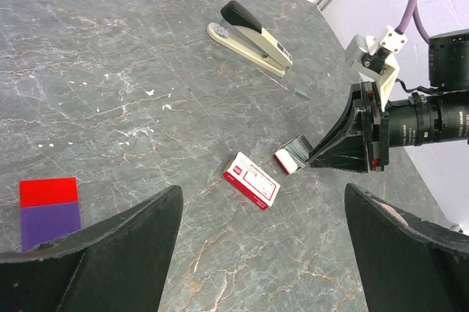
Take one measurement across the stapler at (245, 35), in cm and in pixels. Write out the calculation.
Physical size ≈ 13.5 cm
Opposite edges: (222, 18), (288, 68)
Size in the image = sqrt((288 - 222)^2 + (68 - 18)^2) = 83 px
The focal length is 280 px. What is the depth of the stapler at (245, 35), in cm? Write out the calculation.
Depth = focal length * physical size / size in the image = 280 * 13.5 / 83 = 45.5 cm
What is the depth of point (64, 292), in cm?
6.1
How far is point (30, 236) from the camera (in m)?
0.176
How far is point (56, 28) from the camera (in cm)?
29.1
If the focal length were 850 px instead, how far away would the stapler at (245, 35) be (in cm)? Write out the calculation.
Depth = focal length * physical size / size in the image = 850 * 13.5 / 83 = 138.3 cm
